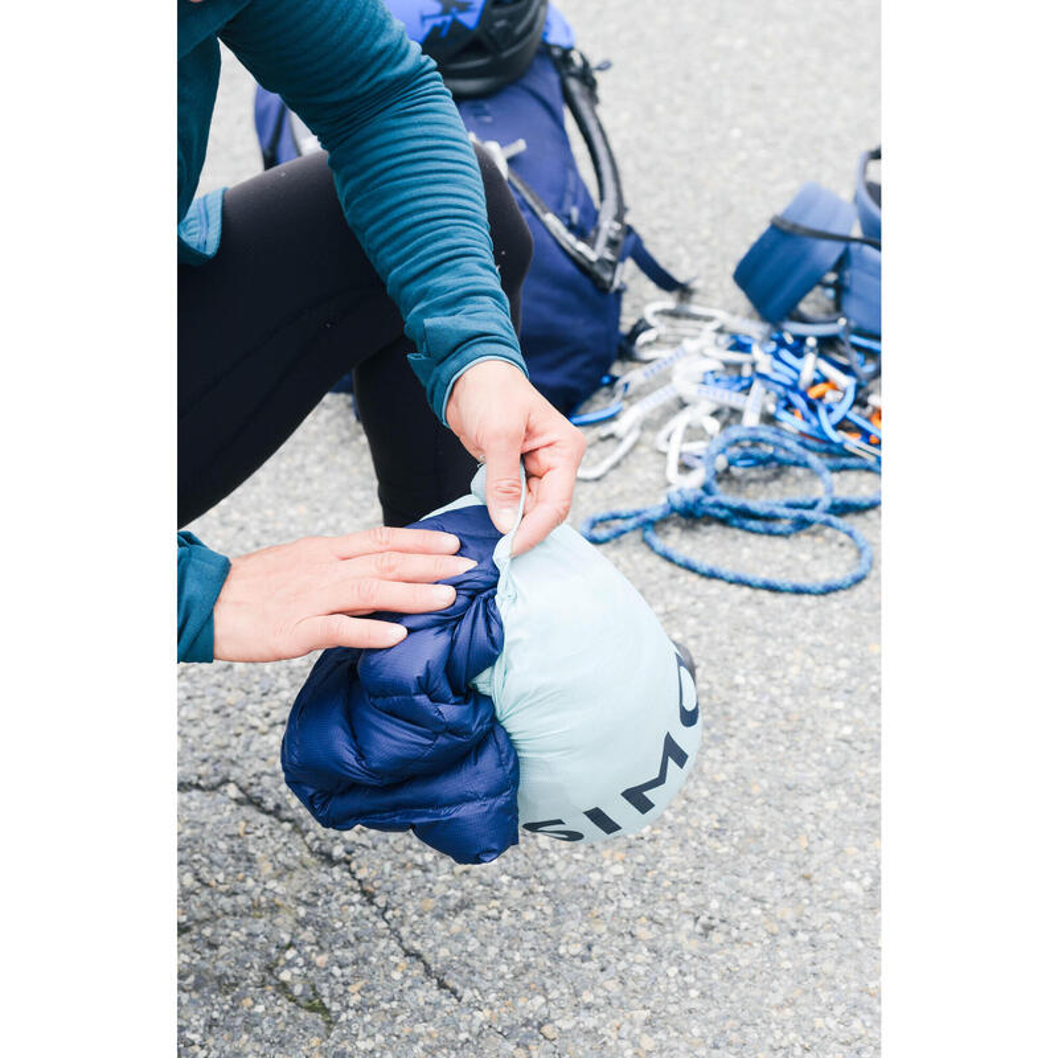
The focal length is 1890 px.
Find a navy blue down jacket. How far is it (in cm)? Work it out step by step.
Pixel: (414, 722)
Edges: (385, 828), (475, 505)
Apparent size = sqrt((475 - 385)**2 + (828 - 505)**2) = 335 px
Real size ~ 22.6 cm
Depth = focal length * real size / apparent size = 1890 * 22.6 / 335 = 127.5 cm
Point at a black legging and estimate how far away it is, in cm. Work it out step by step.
Pixel: (310, 343)
Edges: (185, 523), (479, 150)
Apparent size = sqrt((479 - 185)**2 + (523 - 150)**2) = 475 px
Real size ~ 37.2 cm
Depth = focal length * real size / apparent size = 1890 * 37.2 / 475 = 148.0 cm
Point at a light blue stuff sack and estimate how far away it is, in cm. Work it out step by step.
Pixel: (586, 691)
Edges: (483, 468), (628, 833)
Apparent size = sqrt((628 - 483)**2 + (833 - 468)**2) = 393 px
Real size ~ 27.1 cm
Depth = focal length * real size / apparent size = 1890 * 27.1 / 393 = 130.3 cm
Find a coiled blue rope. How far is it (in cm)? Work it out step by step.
Pixel: (753, 511)
Edges: (583, 524), (880, 503)
Apparent size = sqrt((880 - 583)**2 + (524 - 503)**2) = 298 px
Real size ~ 30.9 cm
Depth = focal length * real size / apparent size = 1890 * 30.9 / 298 = 196.0 cm
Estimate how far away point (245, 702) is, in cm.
175.3
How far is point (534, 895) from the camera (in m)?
1.55
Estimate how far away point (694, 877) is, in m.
1.56
